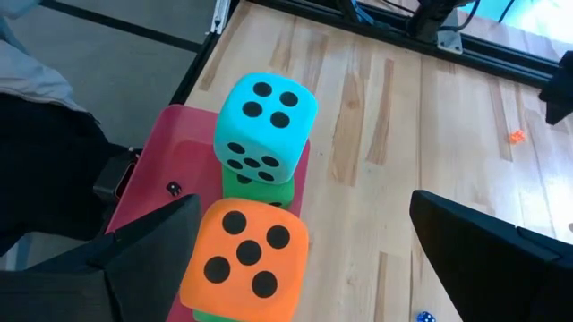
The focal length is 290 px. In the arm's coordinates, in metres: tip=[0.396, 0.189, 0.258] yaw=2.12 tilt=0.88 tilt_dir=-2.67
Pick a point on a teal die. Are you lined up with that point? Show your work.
Teal die: at (264, 121)
Going straight down, the gripper lands at: (286, 262)
Error right in the picture ≈ -0.019 m
Error up in the picture ≈ 0.115 m
Picture right, in the arm's axes = (cos(yaw), sin(yaw)) = (cos(2.12), sin(2.12)) = (-0.522, 0.853)
Picture up, in the arm's axes = (-sin(yaw), cos(yaw)) = (-0.853, -0.522)
Move = error right * picture right + error up * picture up = -0.019 * (-0.522, 0.853) + 0.115 * (-0.853, -0.522) = (-0.088, -0.076) m
Target = tip + move = (0.396, 0.189) + (-0.088, -0.076) = (0.308, 0.113) m
Distance to move = sqrt((-0.088)^2 + (-0.076)^2) = 0.116 m
Lined up (within 0.02 m)? 0.116 >= 0.02, so no
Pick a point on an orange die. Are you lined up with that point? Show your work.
Orange die: at (246, 259)
Going straight down, the gripper lands at: (286, 262)
Error right in the picture ≈ -0.026 m
Error up in the picture ≈ 0.001 m
Picture right, in the arm's axes = (cos(yaw), sin(yaw)) = (cos(2.12), sin(2.12)) = (-0.522, 0.853)
Picture up, in the arm's axes = (-sin(yaw), cos(yaw)) = (-0.853, -0.522)
Move = error right * picture right + error up * picture up = -0.026 * (-0.522, 0.853) + 0.001 * (-0.853, -0.522) = (0.013, -0.023) m
Target = tip + move = (0.396, 0.189) + (0.013, -0.023) = (0.409, 0.166) m
Distance to move = sqrt(0.013^2 + (-0.023)^2) = 0.026 m
Lined up (within 0.02 m)? 0.026 >= 0.02, so no
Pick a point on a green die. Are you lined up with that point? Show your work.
Green die: at (260, 190)
Going straight down, the gripper lands at: (286, 262)
Error right in the picture ≈ -0.020 m
Error up in the picture ≈ 0.086 m
Picture right, in the arm's axes = (cos(yaw), sin(yaw)) = (cos(2.12), sin(2.12)) = (-0.522, 0.853)
Picture up, in the arm's axes = (-sin(yaw), cos(yaw)) = (-0.853, -0.522)
Move = error right * picture right + error up * picture up = -0.020 * (-0.522, 0.853) + 0.086 * (-0.853, -0.522) = (-0.063, -0.062) m
Target = tip + move = (0.396, 0.189) + (-0.063, -0.062) = (0.333, 0.127) m
Distance to move = sqrt((-0.063)^2 + (-0.062)^2) = 0.088 m
Lined up (within 0.02 m)? 0.088 >= 0.02, so no
